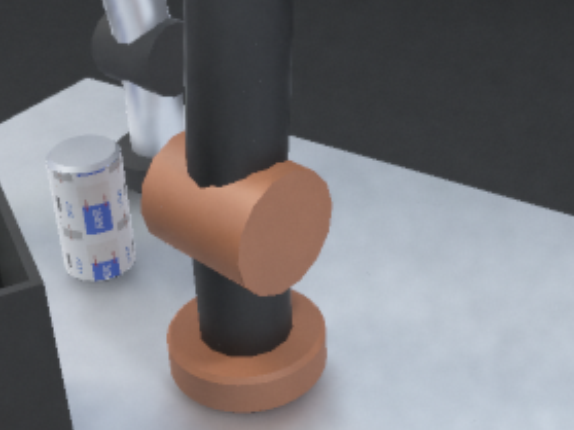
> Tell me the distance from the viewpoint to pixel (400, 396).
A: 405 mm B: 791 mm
B
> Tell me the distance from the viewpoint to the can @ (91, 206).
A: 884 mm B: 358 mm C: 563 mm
A
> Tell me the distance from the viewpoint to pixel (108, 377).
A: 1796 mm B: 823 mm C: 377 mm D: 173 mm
B
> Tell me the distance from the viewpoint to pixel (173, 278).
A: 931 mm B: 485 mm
A
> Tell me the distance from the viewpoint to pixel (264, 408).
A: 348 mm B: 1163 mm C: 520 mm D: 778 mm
D
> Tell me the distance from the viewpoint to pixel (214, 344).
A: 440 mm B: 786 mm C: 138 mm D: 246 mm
B
